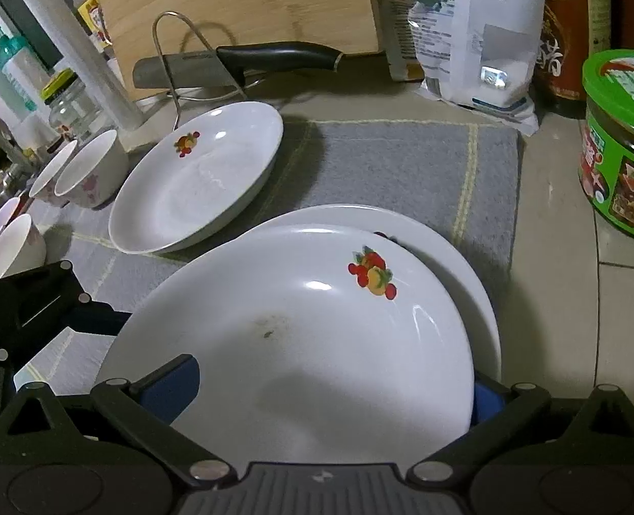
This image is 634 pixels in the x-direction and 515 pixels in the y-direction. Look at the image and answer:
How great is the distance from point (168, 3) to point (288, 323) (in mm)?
376

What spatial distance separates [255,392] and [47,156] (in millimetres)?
782

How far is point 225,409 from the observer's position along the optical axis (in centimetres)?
15.7

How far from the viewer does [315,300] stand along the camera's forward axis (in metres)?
0.172

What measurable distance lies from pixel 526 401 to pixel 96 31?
0.701 m

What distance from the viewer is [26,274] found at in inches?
6.65

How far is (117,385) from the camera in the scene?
8.8 centimetres

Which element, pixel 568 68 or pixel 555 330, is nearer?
pixel 555 330

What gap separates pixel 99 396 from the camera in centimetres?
8.0

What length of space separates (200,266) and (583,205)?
22.3cm

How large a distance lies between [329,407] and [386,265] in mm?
63

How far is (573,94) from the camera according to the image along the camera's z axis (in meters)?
0.210

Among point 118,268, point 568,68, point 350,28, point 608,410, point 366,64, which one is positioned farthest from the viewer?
point 366,64

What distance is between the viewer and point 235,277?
0.184 m

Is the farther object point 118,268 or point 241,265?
point 118,268

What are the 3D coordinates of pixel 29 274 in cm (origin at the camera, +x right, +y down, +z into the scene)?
(-16.4, 0.8, 17.0)

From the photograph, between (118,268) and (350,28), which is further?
(118,268)

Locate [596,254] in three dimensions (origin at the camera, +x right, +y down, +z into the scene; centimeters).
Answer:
(15.4, -0.3, 16.7)

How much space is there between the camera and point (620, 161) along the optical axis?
14.0 centimetres

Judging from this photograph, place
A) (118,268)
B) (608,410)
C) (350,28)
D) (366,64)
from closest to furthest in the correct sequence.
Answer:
(608,410), (350,28), (118,268), (366,64)

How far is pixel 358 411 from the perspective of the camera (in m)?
0.140

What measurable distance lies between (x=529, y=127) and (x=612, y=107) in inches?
4.42

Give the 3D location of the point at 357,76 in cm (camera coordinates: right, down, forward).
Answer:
(4.2, -18.9, 36.2)
